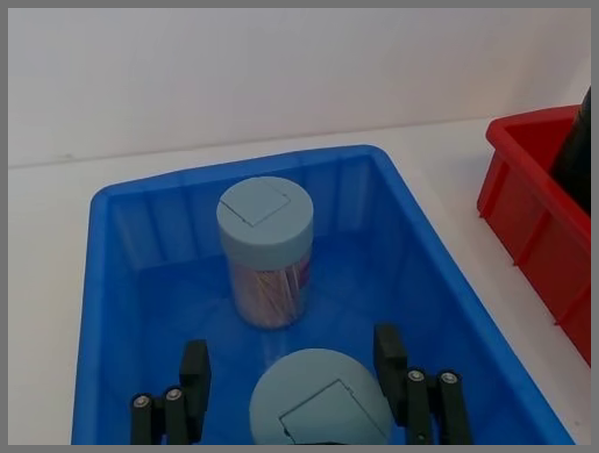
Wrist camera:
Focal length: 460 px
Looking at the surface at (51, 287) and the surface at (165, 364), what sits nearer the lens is the surface at (165, 364).
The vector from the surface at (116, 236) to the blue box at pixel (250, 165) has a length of 8 centimetres.
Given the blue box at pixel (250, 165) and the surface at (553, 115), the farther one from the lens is the surface at (553, 115).
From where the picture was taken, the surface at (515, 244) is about 31 centimetres away.
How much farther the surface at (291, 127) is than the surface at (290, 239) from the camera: 19 centimetres.
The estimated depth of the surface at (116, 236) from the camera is 25 centimetres.
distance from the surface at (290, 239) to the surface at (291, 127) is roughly 21 centimetres
